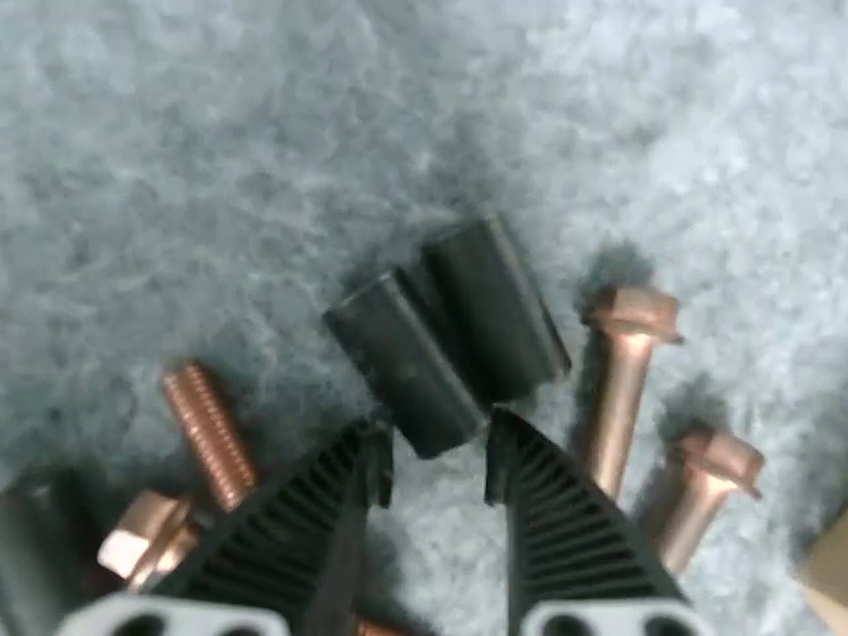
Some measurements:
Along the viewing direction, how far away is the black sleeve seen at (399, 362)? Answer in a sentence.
The black sleeve seen at (399, 362) sits about 0.103m away.
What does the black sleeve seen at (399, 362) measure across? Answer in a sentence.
I'd estimate 0.016m.
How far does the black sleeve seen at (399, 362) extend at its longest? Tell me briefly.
Best guess, 0.033m.
